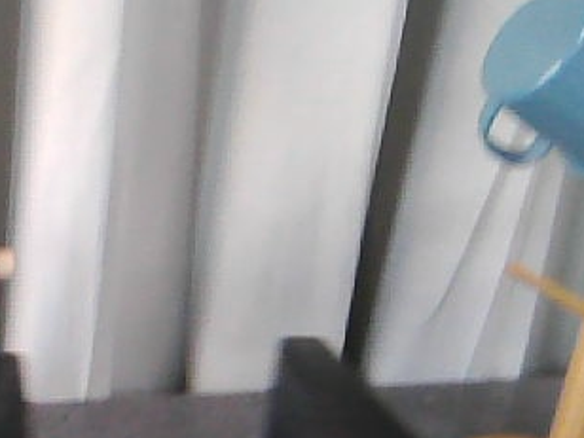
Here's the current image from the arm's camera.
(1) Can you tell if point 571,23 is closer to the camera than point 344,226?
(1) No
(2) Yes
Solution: (2) Yes
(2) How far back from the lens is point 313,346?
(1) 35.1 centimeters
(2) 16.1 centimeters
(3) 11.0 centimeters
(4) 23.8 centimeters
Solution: (3) 11.0 centimeters
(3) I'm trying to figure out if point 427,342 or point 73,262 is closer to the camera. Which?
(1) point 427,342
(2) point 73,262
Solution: (2) point 73,262
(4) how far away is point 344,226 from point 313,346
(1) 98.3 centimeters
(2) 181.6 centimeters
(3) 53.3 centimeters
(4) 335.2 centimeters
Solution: (3) 53.3 centimeters
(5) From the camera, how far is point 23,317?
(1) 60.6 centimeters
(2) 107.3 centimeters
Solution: (1) 60.6 centimeters
